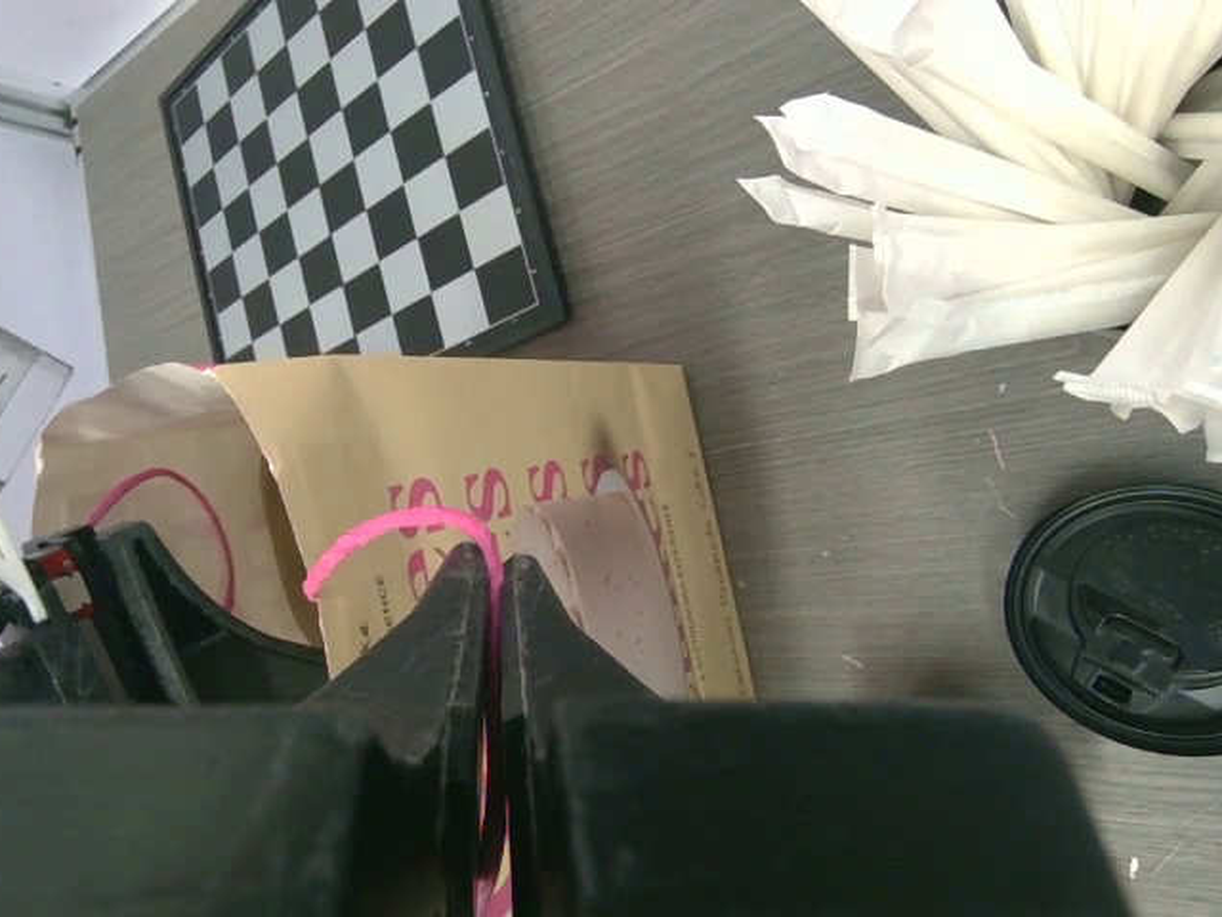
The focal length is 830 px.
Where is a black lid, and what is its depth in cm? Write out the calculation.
Location: (1165, 587)
Edges: (1167, 488), (1167, 753)
Size in the image = 753 - 488 = 265 px
True size ≈ 9.2 cm
Depth = focal length * true size / size in the image = 830 * 9.2 / 265 = 28.8 cm
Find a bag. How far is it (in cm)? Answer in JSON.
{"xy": [321, 440], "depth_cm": 21.0}
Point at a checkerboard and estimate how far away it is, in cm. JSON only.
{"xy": [356, 186], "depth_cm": 53.2}
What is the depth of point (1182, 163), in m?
0.232
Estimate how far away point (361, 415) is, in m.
0.222
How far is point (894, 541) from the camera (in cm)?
36.6
